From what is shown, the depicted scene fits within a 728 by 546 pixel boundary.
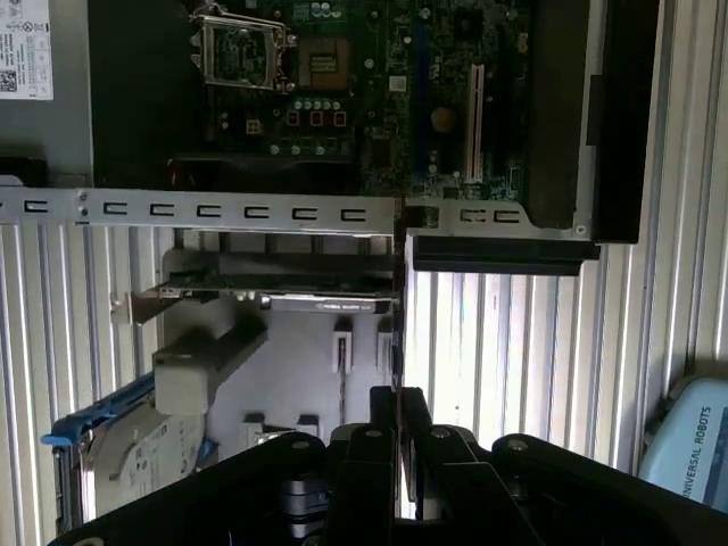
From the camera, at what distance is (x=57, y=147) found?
0.720 feet

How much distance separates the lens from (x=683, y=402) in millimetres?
356

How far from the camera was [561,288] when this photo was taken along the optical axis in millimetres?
371

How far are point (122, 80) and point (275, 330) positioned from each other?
0.21m

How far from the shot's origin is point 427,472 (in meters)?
0.11

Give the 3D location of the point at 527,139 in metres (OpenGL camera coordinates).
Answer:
(0.126, 0.108, -0.347)

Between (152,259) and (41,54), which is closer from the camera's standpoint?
(41,54)

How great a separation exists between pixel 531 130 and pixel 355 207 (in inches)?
7.88

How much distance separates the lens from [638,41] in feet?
0.64

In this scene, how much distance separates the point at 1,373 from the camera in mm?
399

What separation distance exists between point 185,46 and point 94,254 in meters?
0.19

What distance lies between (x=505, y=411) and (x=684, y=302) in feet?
0.57

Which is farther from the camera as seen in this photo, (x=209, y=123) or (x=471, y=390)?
(x=471, y=390)

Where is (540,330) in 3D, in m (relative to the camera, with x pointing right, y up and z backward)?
(0.147, -0.044, -0.375)

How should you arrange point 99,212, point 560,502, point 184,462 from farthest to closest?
point 184,462 > point 99,212 > point 560,502

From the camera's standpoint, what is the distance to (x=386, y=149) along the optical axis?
354 millimetres

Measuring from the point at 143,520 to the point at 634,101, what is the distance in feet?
0.77

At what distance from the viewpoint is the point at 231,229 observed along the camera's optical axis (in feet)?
0.69

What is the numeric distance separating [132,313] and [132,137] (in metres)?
0.10

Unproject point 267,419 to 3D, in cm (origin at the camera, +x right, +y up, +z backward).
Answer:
(-8.4, -12.1, -38.7)

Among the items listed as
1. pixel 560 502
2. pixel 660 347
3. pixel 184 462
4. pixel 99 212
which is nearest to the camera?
pixel 560 502

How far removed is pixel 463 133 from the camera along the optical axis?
0.35 m
